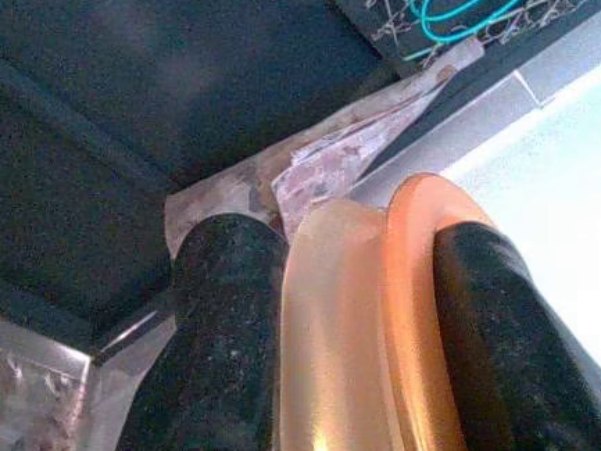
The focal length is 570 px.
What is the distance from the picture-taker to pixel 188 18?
2.017 feet

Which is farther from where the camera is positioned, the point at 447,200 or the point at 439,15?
the point at 439,15

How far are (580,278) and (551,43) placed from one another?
297 millimetres

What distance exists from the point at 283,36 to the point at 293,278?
59.5 cm

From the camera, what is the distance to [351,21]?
59.9 centimetres

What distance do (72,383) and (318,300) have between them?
3.747 ft

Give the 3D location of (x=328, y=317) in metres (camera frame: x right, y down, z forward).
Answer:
(0.004, 0.012, 0.074)

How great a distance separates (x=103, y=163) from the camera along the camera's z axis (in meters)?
0.765

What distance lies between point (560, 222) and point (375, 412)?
505 millimetres

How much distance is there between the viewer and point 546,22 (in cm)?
63.4

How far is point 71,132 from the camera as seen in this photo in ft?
2.387

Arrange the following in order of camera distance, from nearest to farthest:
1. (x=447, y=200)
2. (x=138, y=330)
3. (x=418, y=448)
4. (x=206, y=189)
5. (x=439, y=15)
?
(x=418, y=448)
(x=447, y=200)
(x=439, y=15)
(x=206, y=189)
(x=138, y=330)

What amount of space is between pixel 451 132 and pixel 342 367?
0.644m

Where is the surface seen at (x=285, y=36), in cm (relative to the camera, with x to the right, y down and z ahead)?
(-1.7, -21.2, 63.3)

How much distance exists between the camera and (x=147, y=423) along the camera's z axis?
0.060m

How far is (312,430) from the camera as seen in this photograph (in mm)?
65

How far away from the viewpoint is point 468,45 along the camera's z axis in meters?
0.638

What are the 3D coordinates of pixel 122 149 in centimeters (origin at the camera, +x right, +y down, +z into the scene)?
(-23.4, -10.0, 75.0)

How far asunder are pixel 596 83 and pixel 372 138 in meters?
0.243

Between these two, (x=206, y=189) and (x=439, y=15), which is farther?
(x=206, y=189)

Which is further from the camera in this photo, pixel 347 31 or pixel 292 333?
pixel 347 31

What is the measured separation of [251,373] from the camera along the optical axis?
62 mm

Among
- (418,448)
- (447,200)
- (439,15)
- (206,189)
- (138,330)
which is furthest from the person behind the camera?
(138,330)
